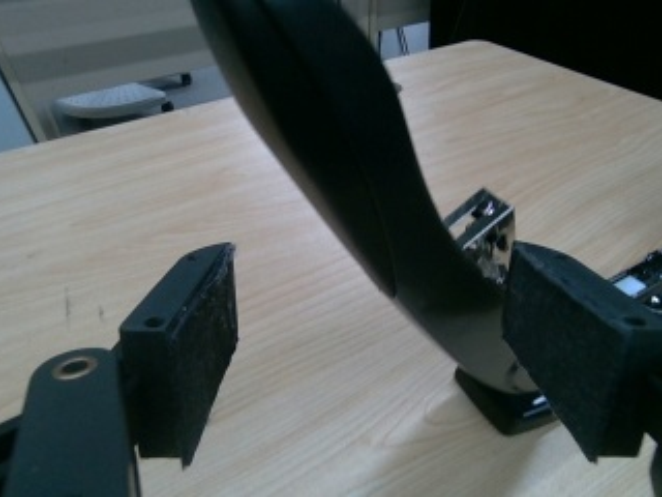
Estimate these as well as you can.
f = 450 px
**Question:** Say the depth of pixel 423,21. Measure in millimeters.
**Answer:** 1752 mm

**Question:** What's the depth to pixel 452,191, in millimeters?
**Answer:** 402 mm

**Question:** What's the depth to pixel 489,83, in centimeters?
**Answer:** 58.4 cm

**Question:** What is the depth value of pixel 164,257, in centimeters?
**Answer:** 34.4 cm

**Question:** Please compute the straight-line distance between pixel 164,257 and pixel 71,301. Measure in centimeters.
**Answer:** 7.0 cm

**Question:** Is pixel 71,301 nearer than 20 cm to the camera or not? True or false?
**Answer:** false

